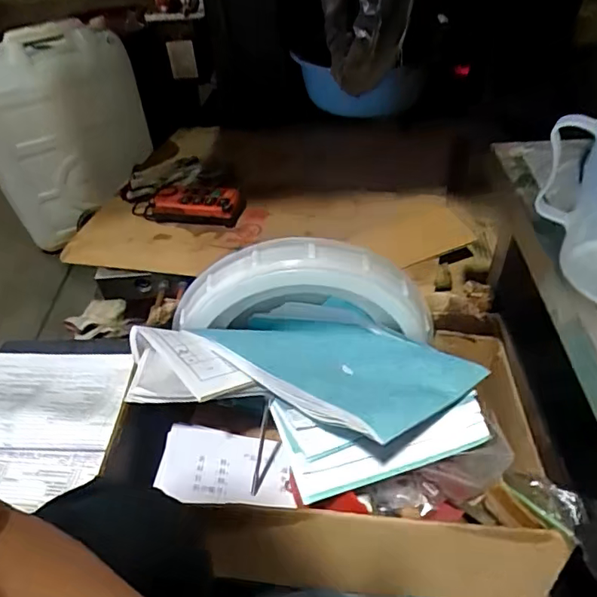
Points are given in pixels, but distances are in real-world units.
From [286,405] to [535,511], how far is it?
0.244 m

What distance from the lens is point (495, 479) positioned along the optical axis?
48.1 centimetres

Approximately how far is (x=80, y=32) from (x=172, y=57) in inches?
8.49

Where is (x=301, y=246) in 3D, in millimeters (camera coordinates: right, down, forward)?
(4, -61, 601)

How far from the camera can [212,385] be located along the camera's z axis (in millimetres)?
511

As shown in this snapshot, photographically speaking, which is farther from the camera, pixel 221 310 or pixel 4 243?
pixel 4 243

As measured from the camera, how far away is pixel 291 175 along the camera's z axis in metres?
1.026

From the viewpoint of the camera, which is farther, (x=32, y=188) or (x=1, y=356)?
(x=32, y=188)

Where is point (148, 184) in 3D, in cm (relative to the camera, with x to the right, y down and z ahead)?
(-30.6, -23.3, 103.7)

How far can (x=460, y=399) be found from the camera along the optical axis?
1.698ft

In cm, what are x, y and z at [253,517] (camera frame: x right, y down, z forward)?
(-4.1, 19.8, 46.0)

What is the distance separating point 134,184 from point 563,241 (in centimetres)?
86.9

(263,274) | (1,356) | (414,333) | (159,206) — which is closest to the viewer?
(263,274)

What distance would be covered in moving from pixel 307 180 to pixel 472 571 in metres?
0.741

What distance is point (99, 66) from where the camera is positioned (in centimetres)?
110.6

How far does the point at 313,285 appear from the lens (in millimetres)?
587

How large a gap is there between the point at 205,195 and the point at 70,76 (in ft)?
1.472

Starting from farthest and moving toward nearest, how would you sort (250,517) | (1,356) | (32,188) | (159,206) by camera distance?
(32,188), (159,206), (1,356), (250,517)

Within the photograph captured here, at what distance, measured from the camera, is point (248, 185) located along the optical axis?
39.79 inches

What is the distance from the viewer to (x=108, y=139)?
3.879 feet

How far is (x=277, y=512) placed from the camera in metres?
0.456

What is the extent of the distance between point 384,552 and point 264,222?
611 millimetres

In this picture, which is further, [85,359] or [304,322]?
[85,359]
